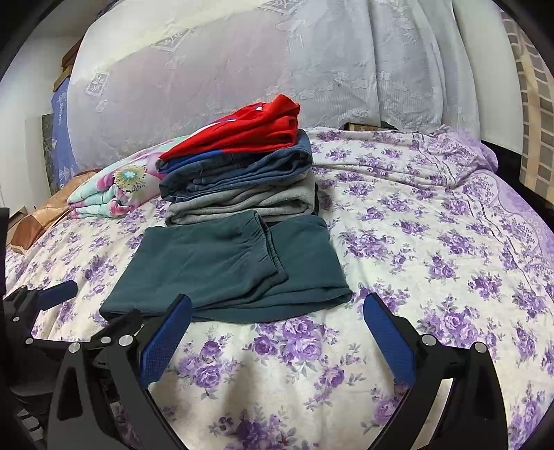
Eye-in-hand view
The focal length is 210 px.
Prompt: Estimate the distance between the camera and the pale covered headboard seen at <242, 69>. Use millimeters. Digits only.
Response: 553

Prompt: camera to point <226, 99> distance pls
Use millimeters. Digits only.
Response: 622

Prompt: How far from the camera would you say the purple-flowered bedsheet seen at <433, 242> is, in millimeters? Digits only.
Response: 249

